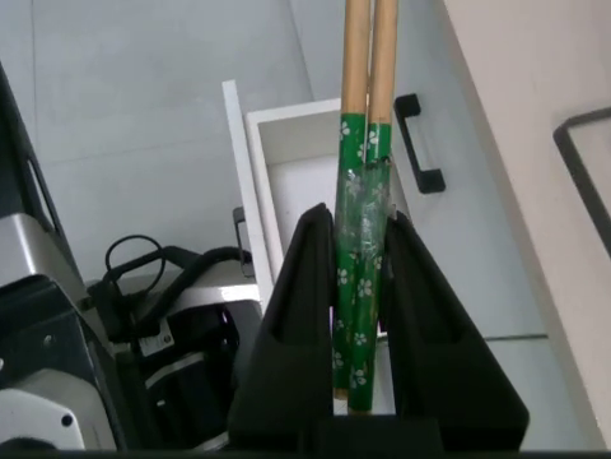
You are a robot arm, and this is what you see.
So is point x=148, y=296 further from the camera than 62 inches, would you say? no
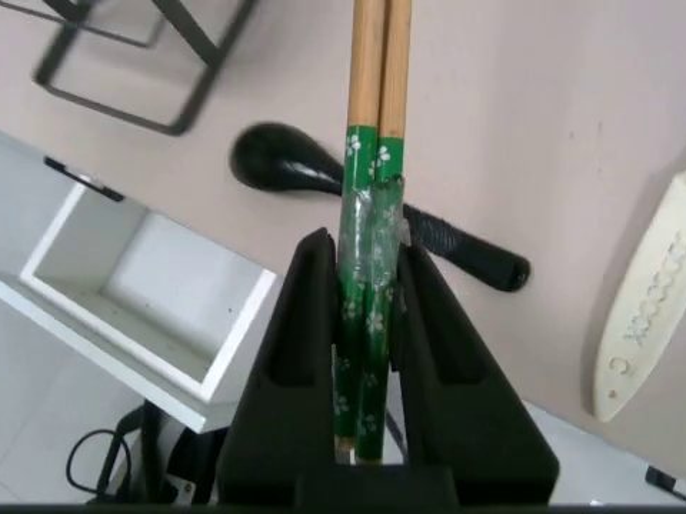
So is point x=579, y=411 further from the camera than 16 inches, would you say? no
